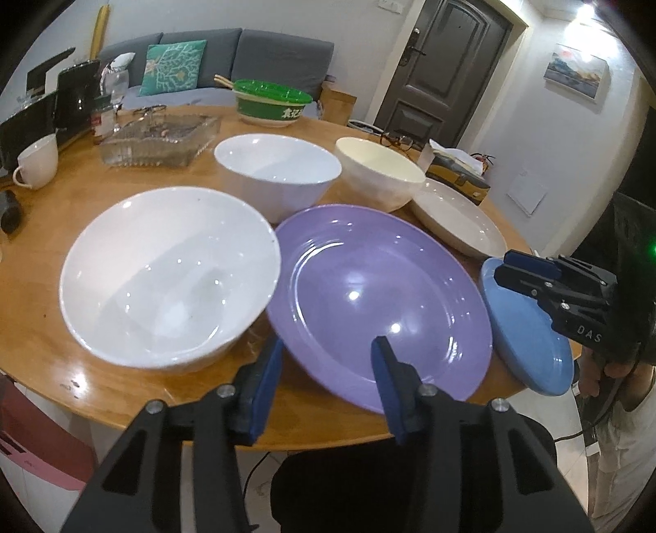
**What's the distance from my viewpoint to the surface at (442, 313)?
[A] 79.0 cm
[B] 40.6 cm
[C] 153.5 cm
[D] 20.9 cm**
[D] 20.9 cm

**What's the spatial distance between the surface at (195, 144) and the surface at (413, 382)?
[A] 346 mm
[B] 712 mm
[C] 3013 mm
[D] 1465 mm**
[A] 346 mm

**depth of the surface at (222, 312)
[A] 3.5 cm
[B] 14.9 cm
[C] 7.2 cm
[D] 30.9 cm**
[B] 14.9 cm

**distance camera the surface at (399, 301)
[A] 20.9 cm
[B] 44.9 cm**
[A] 20.9 cm

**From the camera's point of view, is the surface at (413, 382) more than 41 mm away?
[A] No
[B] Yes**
[B] Yes

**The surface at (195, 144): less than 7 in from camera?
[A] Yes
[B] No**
[B] No

